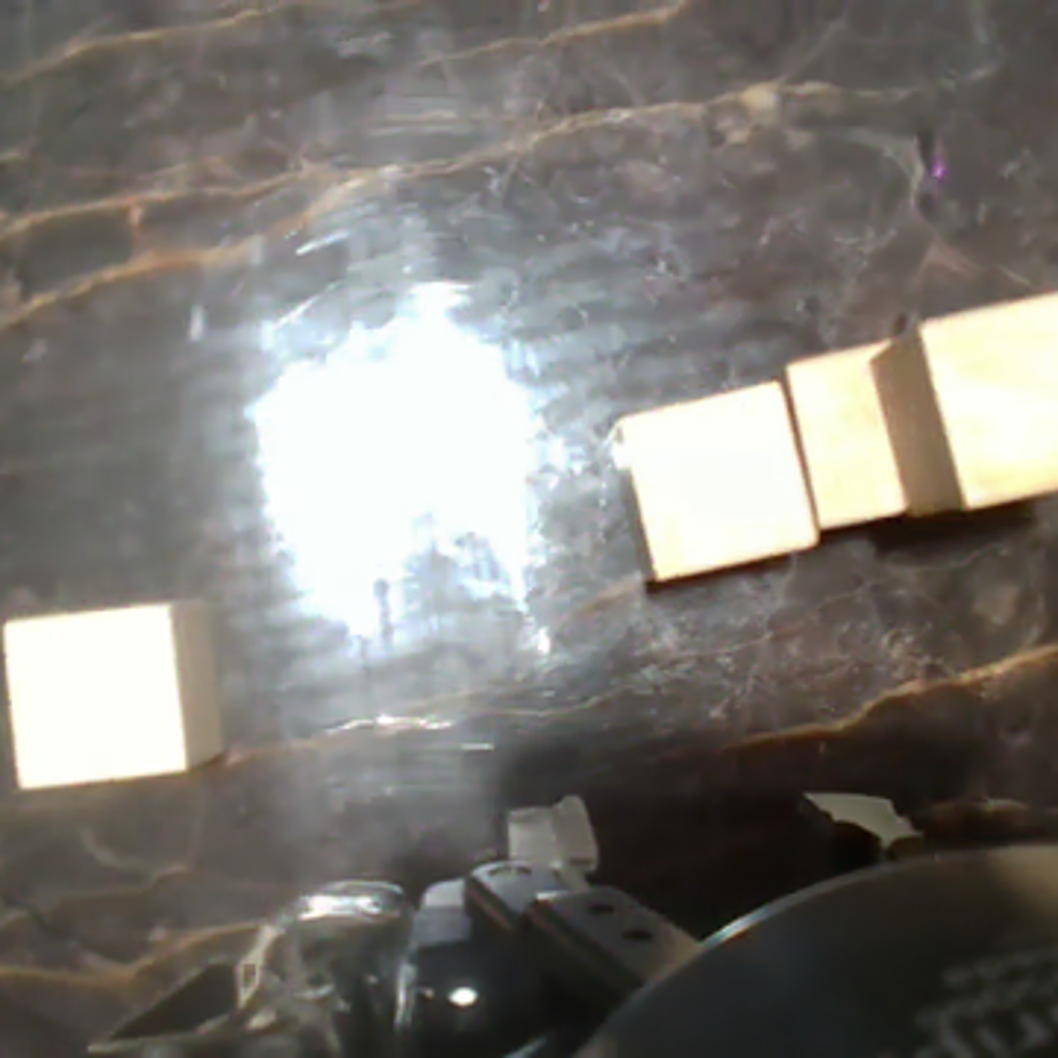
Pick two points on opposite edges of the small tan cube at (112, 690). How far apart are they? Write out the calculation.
Actual span ≈ 2.9 cm
Edges: (104, 612), (122, 776)
Apparent span = √((122 - 104)² + (776 - 612)²) = 165 px
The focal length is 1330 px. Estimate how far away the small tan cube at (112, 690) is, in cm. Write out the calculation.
Distance from the camera = focal length × actual span / apparent span = 1330 × 2.9 / 165 = 23.4 cm
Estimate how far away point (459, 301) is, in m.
0.268
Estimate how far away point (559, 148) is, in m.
0.269
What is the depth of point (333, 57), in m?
0.271
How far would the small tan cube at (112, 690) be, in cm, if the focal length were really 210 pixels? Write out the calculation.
Distance from the camera = focal length × actual span / apparent span = 210 × 2.9 / 165 = 3.7 cm
